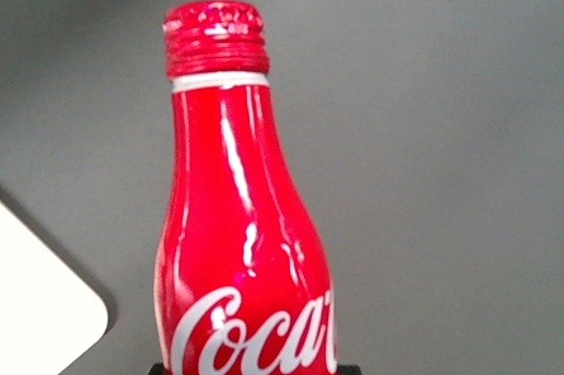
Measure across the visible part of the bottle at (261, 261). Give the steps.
Real size ~ 4.5 cm
Endpoints: (155, 272), (325, 255)
Size in the image = sqrt((325 - 155)**2 + (272 - 255)**2) = 171 px
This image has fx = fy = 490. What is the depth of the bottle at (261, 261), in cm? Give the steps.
Distance from the camera = focal length * real size / size in the image = 490 * 4.5 / 171 = 12.9 cm
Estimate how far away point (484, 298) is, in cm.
57.1
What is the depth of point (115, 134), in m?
0.468
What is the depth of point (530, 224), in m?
0.559
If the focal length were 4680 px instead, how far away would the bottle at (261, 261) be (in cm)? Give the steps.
Distance from the camera = focal length * real size / size in the image = 4680 * 4.5 / 171 = 123.2 cm
